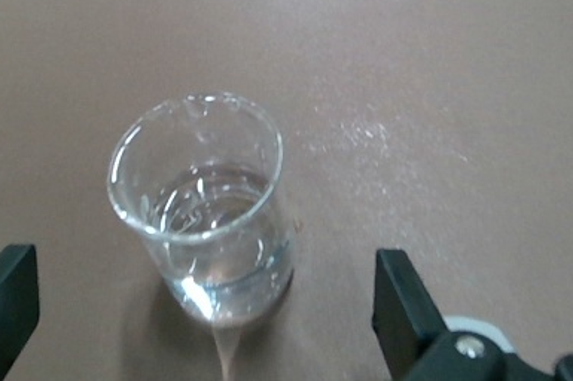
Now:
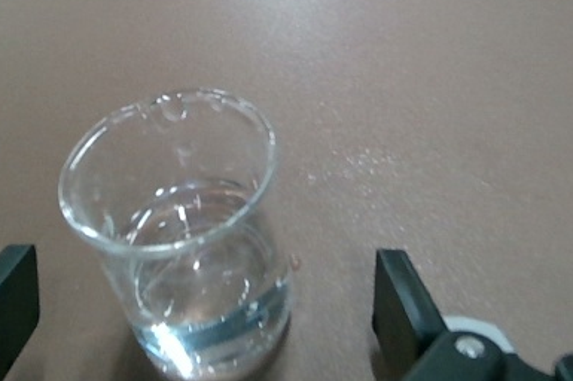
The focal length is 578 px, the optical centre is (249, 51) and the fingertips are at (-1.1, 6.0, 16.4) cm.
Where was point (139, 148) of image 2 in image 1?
[167, 137]
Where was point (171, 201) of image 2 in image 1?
[193, 174]
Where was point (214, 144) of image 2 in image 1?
[230, 134]
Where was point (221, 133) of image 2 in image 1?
[236, 126]
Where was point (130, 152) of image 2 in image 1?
[160, 141]
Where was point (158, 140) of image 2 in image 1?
[183, 131]
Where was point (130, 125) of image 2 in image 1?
[160, 121]
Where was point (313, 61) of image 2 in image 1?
[316, 37]
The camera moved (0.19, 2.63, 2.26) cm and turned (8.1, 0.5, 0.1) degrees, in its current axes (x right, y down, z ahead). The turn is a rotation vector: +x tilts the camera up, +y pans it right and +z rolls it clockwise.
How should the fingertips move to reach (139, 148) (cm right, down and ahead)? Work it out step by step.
In image 1: (167, 137)
Lens distortion: small
Corrected for the turn = (167, 137) rotated by (-8.1, -0.5, -0.1) degrees = (159, 223)
Parallax in y = 223 - 148 = 75 px
Pixels from centre = 223 - 51 = 172 px
Depth = (focal length · move down - pixels from centre · move ahead) / parallax = (578 · 2.63 - 172 · 2.26) / 75 = (1520.14 - 388.72) / 75 = 1131.42 / 75 = 15.1 cm
Right of the camera = (x - centre x) · depth / focal length = (139 - 249) · 15.1 / 578 = -2.9 cm
Down from the camera = (y - centre y) · depth / focal length = (148 - 51) · 15.1 / 578 = 2.5 cm
From the fingertips = (right, down, depth) - fingertips = (-2.9, 2.5, 15.1) - (-1.1, 6.0, 16.4) = (-1.8, -3.5, -1.3) cm
Between the fingers? no
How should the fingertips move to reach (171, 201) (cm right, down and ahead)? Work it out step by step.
In image 1: (193, 174)
Lens distortion: small
Corrected for the turn = (193, 174) rotated by (-8.1, -0.5, -0.1) degrees = (186, 263)
Parallax in y = 263 - 201 = 62 px
Pixels from centre = 263 - 51 = 212 px
Depth = (focal length · move down - pixels from centre · move ahead) / parallax = (578 · 2.63 - 212 · 2.26) / 62 = (1520.14 - 479.12) / 62 = 1041.02 / 62 = 16.8 cm
Right of the camera = (x - centre x) · depth / focal length = (171 - 249) · 16.8 / 578 = -2.3 cm
Down from the camera = (y - centre y) · depth / focal length = (201 - 51) · 16.8 / 578 = 4.4 cm
From the fingertips = (right, down, depth) - fingertips = (-2.3, 4.4, 16.8) - (-1.1, 6.0, 16.4) = (-1.2, -1.6, 0.4) cm
Between the fingers? maybe
